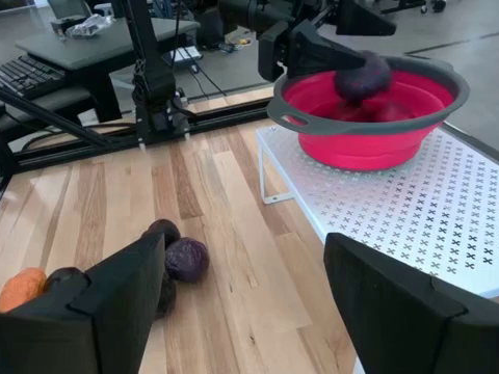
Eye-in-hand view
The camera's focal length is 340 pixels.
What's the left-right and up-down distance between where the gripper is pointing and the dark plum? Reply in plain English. Go 154 millimetres right and 40 millimetres up.
